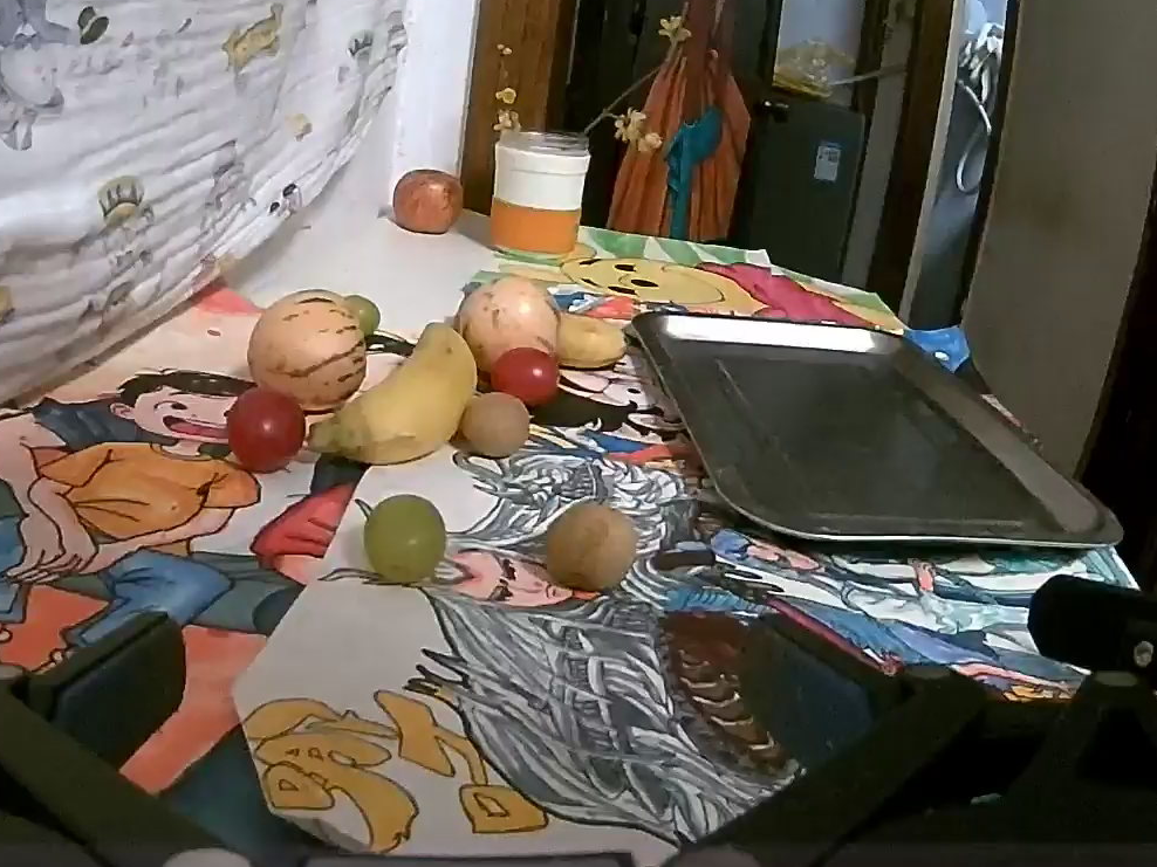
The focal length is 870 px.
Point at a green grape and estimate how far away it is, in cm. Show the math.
Position in the image: (404, 536)
Edge pixels: (404, 495), (404, 584)
Size in the image = 584 − 495 = 89 px
Actual size ≈ 2.8 cm
Distance from the camera = focal length × actual size ÷ size in the image = 870 × 2.8 ÷ 89 = 27.4 cm
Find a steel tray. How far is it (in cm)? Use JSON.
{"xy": [840, 435], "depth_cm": 42.8}
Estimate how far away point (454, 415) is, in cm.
35.8
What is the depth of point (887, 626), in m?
0.267
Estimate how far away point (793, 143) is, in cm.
199.0
